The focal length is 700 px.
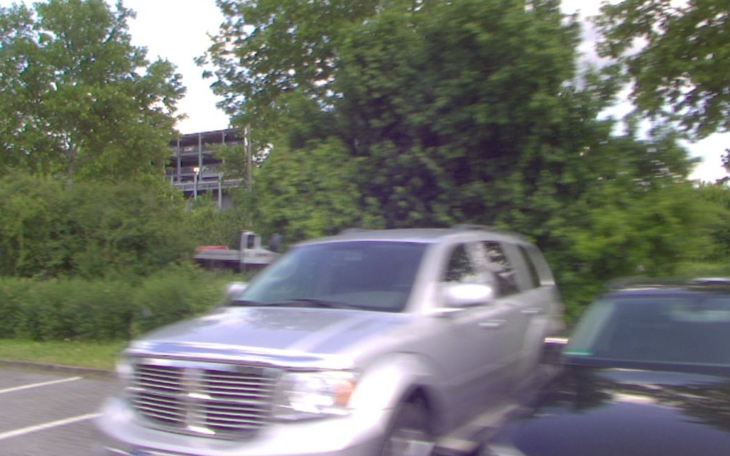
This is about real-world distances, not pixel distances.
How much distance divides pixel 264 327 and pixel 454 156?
27.7ft

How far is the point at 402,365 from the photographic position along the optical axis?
3991 mm

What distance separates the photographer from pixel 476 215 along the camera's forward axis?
12897mm

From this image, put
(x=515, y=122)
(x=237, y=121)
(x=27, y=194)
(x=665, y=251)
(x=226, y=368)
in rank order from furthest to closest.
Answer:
1. (x=237, y=121)
2. (x=27, y=194)
3. (x=665, y=251)
4. (x=515, y=122)
5. (x=226, y=368)

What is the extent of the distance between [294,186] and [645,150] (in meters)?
6.19

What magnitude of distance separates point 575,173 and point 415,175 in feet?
9.25

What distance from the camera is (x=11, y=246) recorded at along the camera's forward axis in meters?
18.2

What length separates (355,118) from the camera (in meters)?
13.4

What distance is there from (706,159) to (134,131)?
78.8 feet

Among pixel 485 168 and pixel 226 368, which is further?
pixel 485 168

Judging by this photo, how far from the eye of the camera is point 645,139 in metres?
12.2

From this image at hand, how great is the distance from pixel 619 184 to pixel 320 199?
5.25 meters

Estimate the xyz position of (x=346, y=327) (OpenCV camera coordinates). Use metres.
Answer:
(-0.10, 0.55, 4.03)

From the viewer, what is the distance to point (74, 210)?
1904 cm

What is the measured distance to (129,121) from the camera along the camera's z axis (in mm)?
30814

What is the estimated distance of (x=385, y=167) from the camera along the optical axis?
1346cm

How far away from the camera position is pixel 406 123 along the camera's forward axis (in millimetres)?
12550

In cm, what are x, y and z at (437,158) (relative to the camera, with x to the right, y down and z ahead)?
(134, -123, 1287)

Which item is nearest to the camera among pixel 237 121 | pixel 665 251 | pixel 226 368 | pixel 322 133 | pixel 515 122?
pixel 226 368

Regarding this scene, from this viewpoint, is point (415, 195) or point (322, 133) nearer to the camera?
point (415, 195)

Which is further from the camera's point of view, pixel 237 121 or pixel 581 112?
pixel 237 121

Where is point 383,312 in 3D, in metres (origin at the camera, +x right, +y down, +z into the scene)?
(0.12, 0.51, 4.36)

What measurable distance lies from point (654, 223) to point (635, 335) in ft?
21.1
